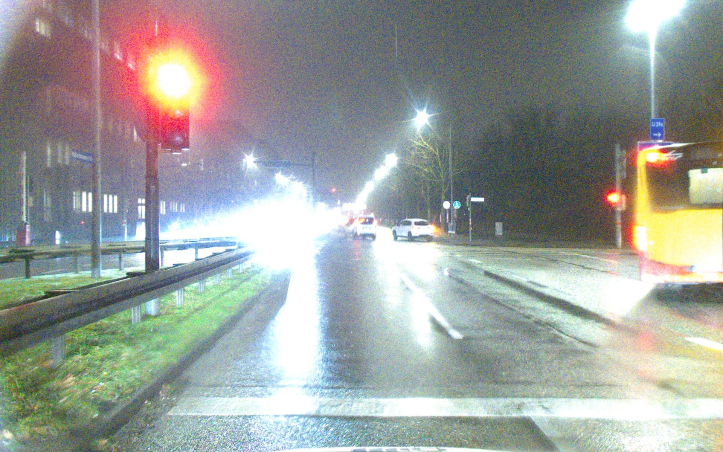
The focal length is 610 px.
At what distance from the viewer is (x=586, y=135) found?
174 feet

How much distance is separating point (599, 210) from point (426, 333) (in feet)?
156

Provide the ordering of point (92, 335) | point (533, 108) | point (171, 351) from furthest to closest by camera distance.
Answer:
1. point (533, 108)
2. point (92, 335)
3. point (171, 351)

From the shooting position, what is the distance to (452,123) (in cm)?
5603

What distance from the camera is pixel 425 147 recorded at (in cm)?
5859

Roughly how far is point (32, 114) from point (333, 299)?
138ft

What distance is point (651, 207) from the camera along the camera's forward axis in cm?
1229

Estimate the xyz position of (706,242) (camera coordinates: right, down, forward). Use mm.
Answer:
(6577, 370, 11806)

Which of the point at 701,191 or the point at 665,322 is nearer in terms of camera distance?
the point at 665,322

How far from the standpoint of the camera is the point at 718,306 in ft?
37.5

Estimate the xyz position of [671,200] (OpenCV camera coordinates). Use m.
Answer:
(6.04, -0.41, 12.09)

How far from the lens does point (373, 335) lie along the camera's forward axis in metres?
8.35

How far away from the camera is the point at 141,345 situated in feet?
20.8

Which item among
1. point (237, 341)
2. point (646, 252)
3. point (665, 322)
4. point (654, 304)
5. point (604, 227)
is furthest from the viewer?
point (604, 227)

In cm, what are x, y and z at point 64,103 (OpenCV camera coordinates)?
(-2824, -1058, 5660)

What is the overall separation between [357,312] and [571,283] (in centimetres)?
692

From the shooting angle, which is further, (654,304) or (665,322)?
(654,304)

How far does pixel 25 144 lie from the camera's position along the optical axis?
1451 inches

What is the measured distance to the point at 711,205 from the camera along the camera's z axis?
463 inches

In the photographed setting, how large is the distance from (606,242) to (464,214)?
45.0 feet

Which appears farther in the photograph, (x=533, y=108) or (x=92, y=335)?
(x=533, y=108)

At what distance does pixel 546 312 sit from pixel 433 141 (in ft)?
161

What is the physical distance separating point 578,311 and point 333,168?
1278 inches
